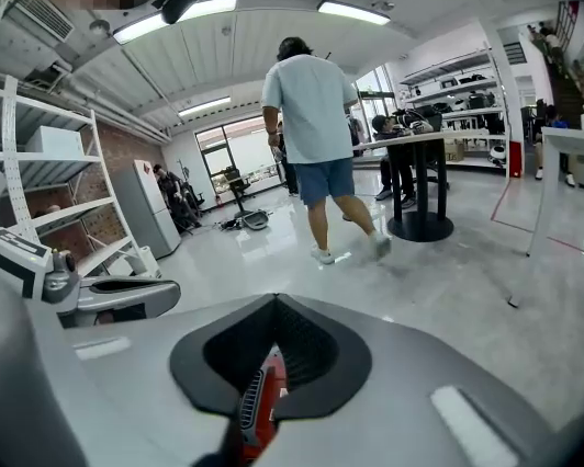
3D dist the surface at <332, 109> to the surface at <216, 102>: 3.3 m.
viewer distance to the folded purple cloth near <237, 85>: Folded purple cloth not visible.
